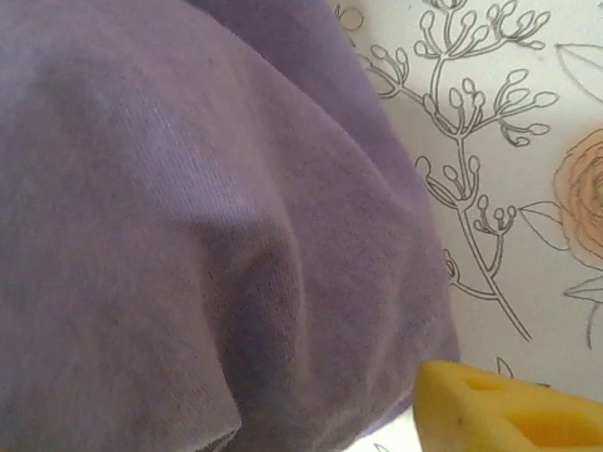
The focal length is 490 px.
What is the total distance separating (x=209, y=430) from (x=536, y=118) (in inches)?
4.61

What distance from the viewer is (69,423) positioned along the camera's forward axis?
0.200 feet

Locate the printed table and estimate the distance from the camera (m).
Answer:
[513,50], 0.137 m

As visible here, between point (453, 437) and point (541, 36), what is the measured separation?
0.363 ft

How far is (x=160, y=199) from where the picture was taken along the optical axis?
7.0 centimetres

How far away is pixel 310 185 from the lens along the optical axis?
0.337 ft

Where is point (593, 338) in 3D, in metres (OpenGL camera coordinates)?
(0.076, -0.029, -0.134)

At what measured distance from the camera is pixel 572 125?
0.136 meters

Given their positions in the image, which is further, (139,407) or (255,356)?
(255,356)

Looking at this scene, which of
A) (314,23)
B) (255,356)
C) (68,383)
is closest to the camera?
(68,383)

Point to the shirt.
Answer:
(89,150)

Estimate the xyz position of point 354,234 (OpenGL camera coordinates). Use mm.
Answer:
(11, -2, -107)

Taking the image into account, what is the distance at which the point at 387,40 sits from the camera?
139 mm

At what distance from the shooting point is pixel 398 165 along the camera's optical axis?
129mm

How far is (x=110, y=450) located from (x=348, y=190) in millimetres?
67

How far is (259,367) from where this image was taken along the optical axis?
0.286 feet

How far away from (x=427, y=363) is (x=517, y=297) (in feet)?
0.183

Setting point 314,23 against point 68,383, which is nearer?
point 68,383

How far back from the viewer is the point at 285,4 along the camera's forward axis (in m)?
0.121
